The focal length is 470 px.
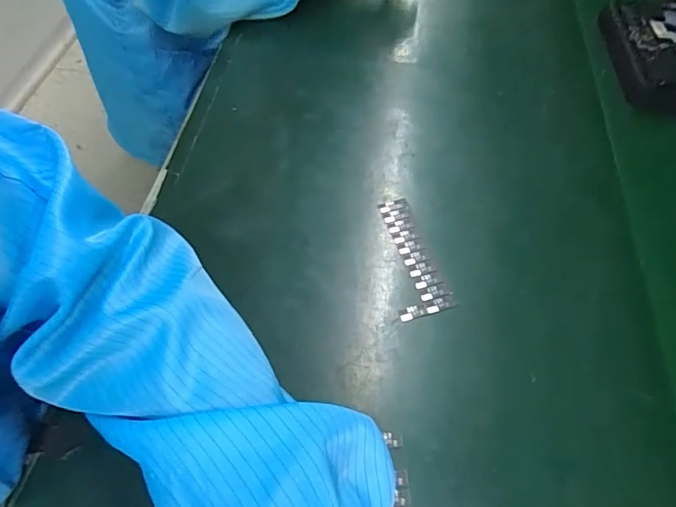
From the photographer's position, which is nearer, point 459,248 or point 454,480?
point 454,480

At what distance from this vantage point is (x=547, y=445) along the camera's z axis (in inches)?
11.89

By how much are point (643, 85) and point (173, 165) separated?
454 millimetres

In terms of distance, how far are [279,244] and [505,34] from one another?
357mm

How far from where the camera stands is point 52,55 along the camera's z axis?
1.604 m

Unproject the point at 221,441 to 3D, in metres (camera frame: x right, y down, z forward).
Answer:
(-0.052, 0.082, 0.211)

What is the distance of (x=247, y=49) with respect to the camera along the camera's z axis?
1.625 ft

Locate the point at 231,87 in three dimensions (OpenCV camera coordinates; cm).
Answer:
(-10.8, -16.9, 45.9)

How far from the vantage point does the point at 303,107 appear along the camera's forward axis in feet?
1.459

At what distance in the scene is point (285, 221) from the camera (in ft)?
1.242

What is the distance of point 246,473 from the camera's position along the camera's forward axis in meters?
0.202

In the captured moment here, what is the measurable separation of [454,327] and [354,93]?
0.252 meters

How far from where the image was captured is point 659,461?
0.976 feet

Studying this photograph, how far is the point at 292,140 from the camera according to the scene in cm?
42.4

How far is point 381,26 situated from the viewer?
21.36 inches

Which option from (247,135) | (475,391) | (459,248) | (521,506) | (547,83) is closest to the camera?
(521,506)

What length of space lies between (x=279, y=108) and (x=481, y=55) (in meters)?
0.229

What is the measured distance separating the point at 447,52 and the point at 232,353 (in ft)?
1.352

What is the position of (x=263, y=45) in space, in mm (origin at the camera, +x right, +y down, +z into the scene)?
(-84, -234, 506)

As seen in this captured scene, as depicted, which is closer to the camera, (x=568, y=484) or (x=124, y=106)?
(x=568, y=484)

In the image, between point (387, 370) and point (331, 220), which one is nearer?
point (387, 370)

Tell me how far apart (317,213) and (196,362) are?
0.580ft

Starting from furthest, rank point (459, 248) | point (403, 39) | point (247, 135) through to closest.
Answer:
point (403, 39)
point (247, 135)
point (459, 248)
